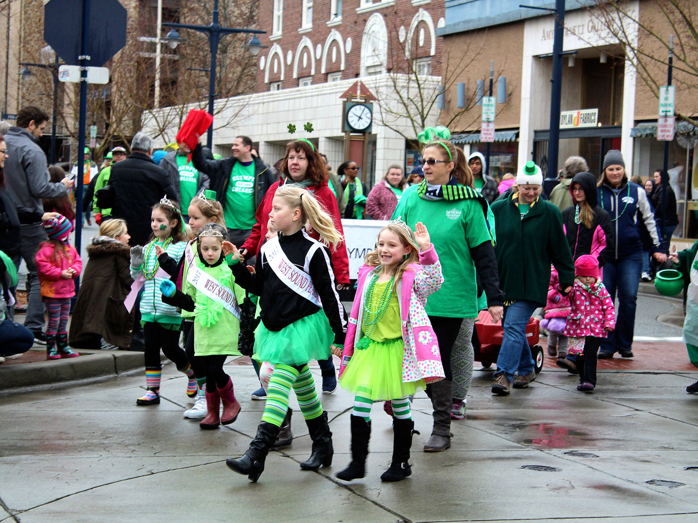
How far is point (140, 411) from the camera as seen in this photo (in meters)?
6.34

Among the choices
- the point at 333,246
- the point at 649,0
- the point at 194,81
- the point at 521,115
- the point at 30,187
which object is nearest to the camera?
the point at 333,246

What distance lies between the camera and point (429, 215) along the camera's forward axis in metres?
5.62

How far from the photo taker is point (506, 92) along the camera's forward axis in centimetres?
2647

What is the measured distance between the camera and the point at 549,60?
25.2m

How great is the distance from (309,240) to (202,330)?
3.81 feet

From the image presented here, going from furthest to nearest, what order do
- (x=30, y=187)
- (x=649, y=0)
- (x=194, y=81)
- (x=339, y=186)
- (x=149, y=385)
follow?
(x=194, y=81), (x=649, y=0), (x=339, y=186), (x=30, y=187), (x=149, y=385)

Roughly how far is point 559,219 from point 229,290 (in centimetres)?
278

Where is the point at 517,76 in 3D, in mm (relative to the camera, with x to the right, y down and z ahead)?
(4900, -5385, 26003)

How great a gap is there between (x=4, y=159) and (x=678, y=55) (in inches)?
476

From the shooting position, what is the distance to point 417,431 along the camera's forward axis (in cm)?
594

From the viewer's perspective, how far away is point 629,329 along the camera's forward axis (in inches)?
359

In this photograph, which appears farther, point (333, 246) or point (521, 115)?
point (521, 115)

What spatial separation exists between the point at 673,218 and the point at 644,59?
18.7 ft

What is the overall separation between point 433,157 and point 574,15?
19886mm

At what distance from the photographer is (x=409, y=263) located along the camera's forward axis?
16.3ft

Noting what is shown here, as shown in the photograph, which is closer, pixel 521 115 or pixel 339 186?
pixel 339 186

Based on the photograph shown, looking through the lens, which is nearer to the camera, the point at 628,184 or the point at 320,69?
the point at 628,184

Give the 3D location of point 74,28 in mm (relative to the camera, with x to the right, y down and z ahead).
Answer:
(-2700, -2298, 8812)

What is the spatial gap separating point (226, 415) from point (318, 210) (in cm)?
168

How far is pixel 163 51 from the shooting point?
44336mm

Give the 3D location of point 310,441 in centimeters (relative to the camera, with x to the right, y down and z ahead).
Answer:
(-24, 113, 562)

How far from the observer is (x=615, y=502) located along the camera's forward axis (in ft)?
14.4
